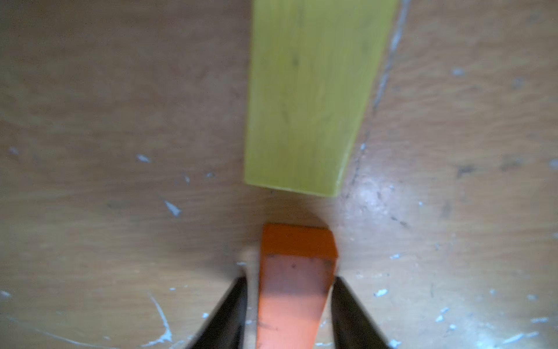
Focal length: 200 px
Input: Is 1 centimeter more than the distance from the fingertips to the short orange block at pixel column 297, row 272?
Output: No.
